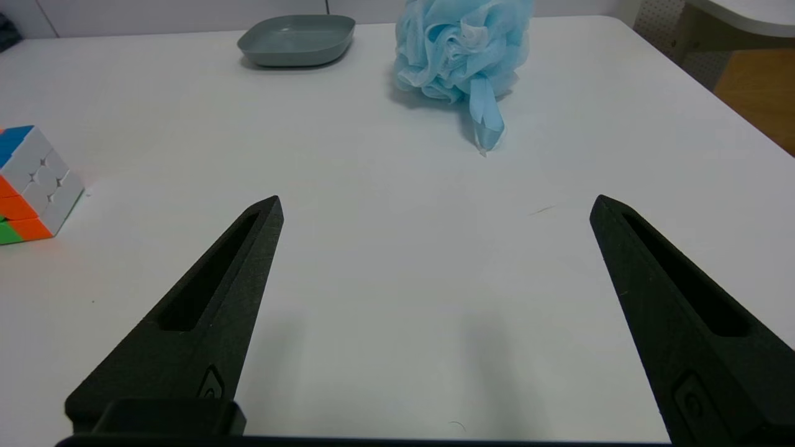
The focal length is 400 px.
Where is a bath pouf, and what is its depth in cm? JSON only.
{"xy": [462, 46], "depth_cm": 32.9}
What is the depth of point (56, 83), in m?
0.466
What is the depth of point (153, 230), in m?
0.276
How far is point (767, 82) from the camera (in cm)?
202.5
